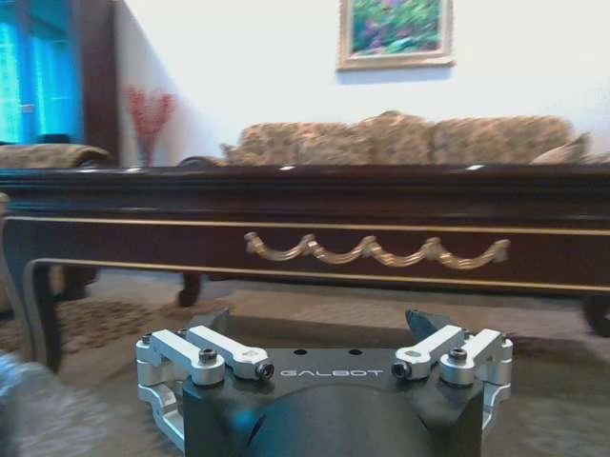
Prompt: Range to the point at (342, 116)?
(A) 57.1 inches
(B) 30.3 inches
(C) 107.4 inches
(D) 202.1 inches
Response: (C) 107.4 inches

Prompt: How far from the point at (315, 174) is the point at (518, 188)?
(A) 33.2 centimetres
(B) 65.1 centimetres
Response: (A) 33.2 centimetres

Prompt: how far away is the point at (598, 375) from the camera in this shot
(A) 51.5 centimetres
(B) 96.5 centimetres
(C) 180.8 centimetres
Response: (B) 96.5 centimetres

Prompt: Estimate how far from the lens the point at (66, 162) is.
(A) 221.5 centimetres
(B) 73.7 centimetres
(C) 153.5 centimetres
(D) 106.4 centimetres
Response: (C) 153.5 centimetres

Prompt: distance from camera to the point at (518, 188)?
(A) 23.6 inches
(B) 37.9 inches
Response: (A) 23.6 inches

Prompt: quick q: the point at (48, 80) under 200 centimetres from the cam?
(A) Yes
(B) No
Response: (B) No

